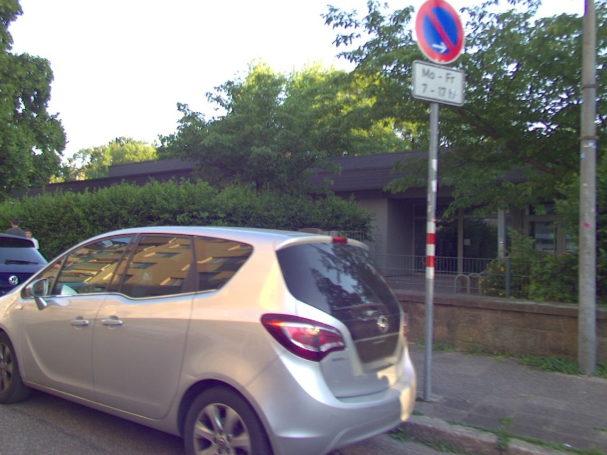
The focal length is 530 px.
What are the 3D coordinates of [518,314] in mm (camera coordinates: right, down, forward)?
(2475, 979, 6574)

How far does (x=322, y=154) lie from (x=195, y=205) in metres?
3.65

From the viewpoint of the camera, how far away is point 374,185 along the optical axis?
1847 centimetres

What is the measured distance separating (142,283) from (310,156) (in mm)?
8070

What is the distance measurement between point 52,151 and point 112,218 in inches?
593

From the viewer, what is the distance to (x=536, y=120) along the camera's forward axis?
11017 mm

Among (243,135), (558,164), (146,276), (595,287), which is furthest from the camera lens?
(243,135)

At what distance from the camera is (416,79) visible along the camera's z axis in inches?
186

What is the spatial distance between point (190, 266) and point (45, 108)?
80.4ft

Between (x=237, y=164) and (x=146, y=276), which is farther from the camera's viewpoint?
(x=237, y=164)

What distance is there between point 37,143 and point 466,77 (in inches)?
917

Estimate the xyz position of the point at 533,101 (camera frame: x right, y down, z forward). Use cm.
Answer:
(393, -212, 967)

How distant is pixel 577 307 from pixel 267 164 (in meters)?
8.18

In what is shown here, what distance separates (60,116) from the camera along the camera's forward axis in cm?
2559

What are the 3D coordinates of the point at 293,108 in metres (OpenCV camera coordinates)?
(-0.28, -3.00, 13.79)

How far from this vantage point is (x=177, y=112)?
46.8 ft

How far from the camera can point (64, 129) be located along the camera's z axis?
1023 inches

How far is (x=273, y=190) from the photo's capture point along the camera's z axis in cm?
1455

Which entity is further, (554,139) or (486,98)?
(486,98)

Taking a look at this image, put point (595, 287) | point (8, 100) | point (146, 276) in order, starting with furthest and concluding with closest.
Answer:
1. point (8, 100)
2. point (595, 287)
3. point (146, 276)

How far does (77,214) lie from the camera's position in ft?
40.8

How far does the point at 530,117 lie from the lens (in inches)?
388

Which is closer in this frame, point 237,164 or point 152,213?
point 152,213
